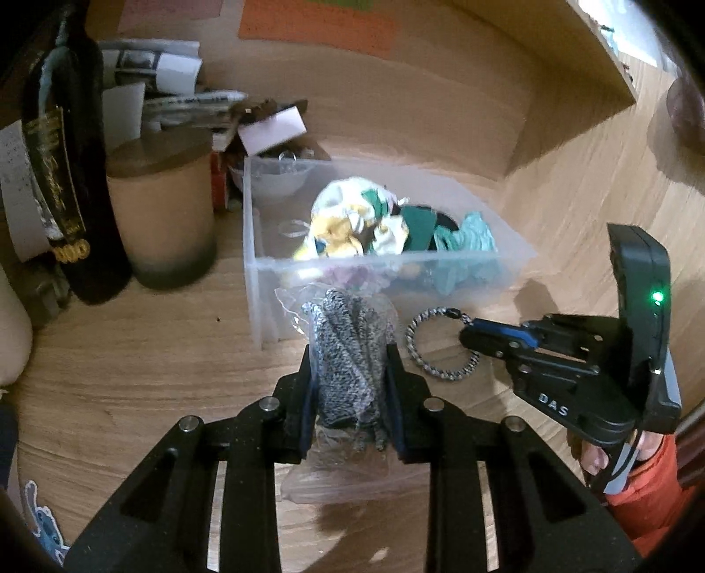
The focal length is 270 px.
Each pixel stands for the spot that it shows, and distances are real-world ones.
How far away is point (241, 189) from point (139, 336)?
0.195 m

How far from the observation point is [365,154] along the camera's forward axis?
14.68 inches

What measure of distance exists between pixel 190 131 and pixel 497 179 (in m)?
0.539

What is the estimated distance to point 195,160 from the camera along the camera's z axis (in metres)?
0.141

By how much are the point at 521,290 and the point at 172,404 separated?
0.376 metres

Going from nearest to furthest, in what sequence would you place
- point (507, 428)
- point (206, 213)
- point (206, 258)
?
point (507, 428), point (206, 213), point (206, 258)

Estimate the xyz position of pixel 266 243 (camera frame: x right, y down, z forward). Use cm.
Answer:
(-8.2, -4.3, 25.2)

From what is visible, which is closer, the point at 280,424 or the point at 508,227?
the point at 280,424

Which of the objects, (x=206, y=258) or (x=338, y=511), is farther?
(x=206, y=258)

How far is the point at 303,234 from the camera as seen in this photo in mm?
274

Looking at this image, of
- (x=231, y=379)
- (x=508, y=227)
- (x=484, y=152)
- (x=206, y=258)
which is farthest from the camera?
(x=484, y=152)

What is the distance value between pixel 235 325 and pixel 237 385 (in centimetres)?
4.8

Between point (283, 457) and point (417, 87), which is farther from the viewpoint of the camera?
point (417, 87)

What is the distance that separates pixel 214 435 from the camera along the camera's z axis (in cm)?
6.6

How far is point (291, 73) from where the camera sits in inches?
10.05

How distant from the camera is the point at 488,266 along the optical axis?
0.656 feet

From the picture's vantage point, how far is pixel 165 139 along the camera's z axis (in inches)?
5.75

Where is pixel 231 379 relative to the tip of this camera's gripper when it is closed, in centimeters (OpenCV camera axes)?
(-7.7, 2.4, 2.4)

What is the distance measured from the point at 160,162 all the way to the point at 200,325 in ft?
0.383

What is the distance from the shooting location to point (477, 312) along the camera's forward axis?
0.249 m

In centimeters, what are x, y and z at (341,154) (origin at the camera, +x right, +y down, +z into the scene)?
(-1.5, -19.3, 36.2)

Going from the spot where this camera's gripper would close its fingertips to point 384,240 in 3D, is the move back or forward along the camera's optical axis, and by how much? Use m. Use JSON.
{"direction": "forward", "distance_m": 0.053}

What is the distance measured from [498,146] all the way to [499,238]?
0.295 m

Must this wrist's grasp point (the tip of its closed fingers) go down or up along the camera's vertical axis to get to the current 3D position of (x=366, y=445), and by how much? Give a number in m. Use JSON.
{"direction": "down", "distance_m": 0.026}

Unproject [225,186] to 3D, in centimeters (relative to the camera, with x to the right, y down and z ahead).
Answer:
(-13.5, -10.7, 25.3)

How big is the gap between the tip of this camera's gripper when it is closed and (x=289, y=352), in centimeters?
6.5

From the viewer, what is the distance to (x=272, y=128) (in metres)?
0.246
